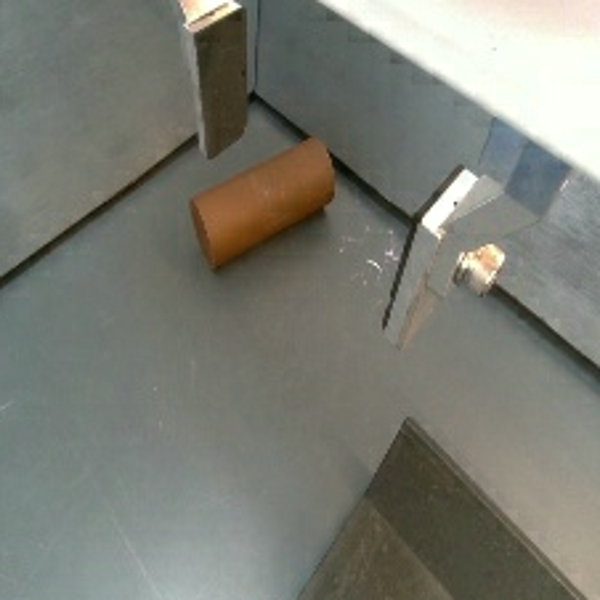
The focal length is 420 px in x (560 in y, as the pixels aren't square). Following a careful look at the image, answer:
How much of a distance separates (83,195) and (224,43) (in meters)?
0.233

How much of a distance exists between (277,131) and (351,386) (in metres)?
0.198

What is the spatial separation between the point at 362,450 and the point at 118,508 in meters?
0.138

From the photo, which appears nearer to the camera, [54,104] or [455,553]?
[455,553]

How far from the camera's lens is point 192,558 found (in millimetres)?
211

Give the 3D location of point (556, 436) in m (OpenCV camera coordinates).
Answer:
(0.152, 0.061, 0.254)

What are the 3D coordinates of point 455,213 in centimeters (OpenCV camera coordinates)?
(3.7, -1.6, 10.2)

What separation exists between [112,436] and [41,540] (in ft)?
0.170

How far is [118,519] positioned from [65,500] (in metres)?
0.032

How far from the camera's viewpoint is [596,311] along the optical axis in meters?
0.267

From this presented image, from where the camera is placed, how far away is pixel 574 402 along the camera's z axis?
26.5 centimetres

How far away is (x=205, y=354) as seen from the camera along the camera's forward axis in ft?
0.874

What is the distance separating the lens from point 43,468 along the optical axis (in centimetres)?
22.7

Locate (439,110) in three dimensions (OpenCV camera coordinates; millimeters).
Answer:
(102, -105, 310)

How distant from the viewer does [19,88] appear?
0.277 meters

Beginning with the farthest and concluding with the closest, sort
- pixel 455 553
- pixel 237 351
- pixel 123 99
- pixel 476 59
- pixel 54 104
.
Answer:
pixel 123 99
pixel 54 104
pixel 237 351
pixel 455 553
pixel 476 59

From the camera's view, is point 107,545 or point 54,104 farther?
point 54,104

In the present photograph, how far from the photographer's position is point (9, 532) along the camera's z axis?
0.692 feet

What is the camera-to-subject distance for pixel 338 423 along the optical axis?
0.250 meters

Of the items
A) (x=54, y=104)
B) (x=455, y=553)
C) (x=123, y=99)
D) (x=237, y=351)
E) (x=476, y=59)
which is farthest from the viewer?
(x=123, y=99)

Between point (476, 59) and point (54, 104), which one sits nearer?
point (476, 59)

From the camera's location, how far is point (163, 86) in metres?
0.336
